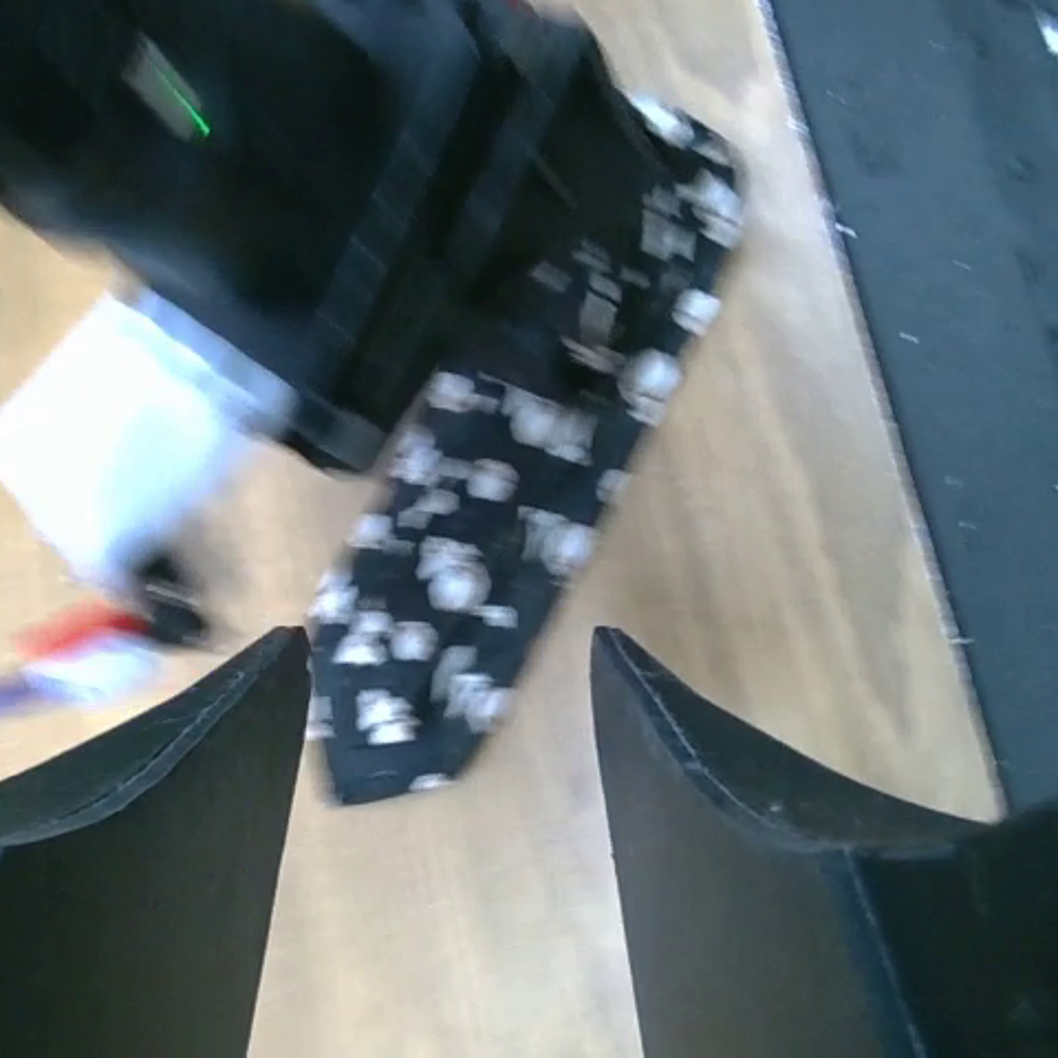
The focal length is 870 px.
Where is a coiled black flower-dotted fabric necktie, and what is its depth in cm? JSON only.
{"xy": [510, 461], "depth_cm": 27.6}
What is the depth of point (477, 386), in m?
0.279
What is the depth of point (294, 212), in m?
0.148
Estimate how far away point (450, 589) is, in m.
0.283
